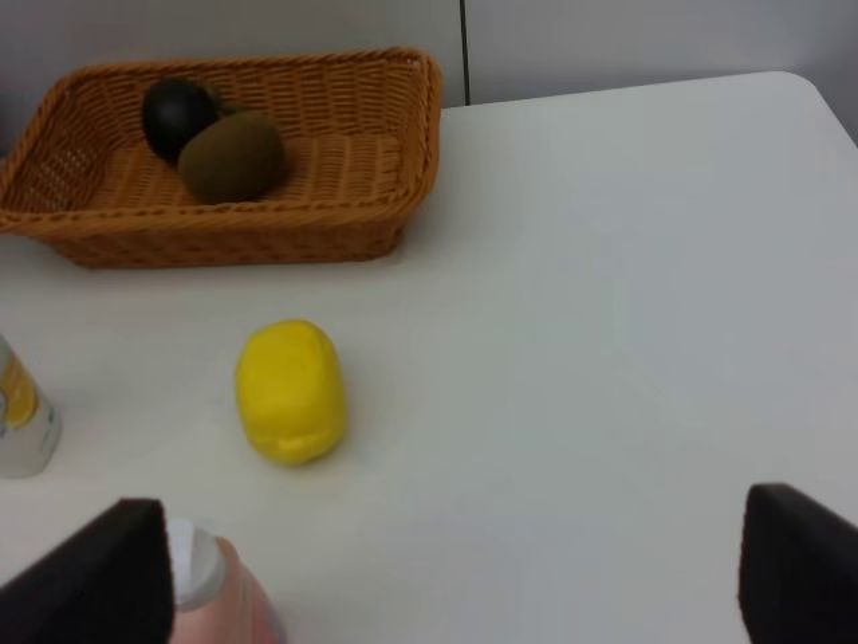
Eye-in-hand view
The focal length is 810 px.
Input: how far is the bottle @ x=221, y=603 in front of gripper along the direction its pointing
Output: 0.142 m.
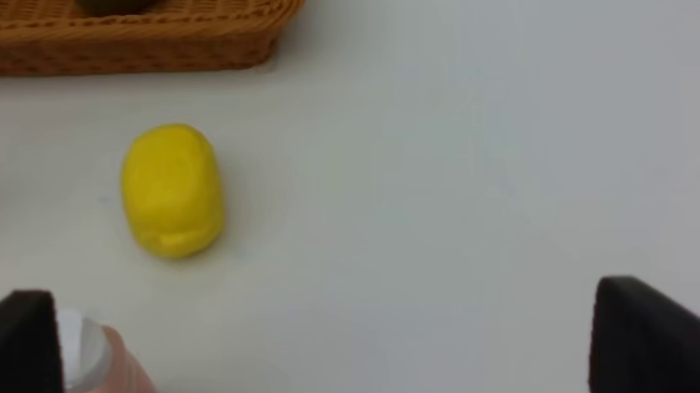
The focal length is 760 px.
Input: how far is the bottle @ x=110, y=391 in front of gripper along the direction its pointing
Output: 0.143 m.
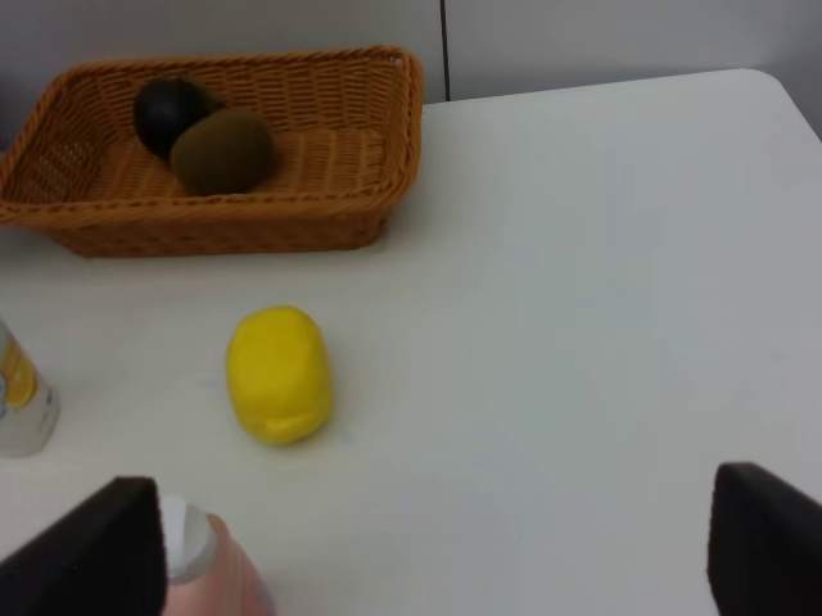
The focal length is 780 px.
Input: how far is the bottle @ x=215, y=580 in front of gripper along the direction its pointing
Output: 0.143 m.
